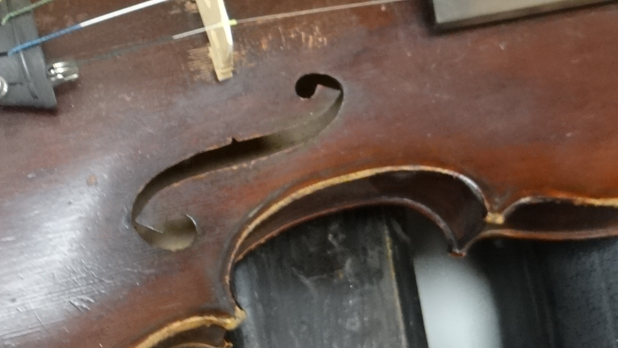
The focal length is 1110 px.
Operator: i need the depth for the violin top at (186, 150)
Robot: It's 11.7 inches away.
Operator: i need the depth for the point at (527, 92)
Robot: It's 12.3 inches away.
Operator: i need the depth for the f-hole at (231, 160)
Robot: It's 12.0 inches away.
